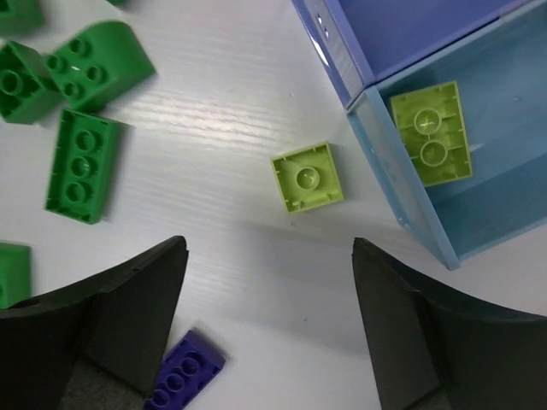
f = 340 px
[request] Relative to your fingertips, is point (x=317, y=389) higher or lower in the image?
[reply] lower
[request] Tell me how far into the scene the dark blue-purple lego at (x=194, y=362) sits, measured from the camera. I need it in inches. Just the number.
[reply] 8.4
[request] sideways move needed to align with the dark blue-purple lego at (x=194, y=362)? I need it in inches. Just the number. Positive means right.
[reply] -1.9
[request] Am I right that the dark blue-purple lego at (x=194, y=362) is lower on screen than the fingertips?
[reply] yes
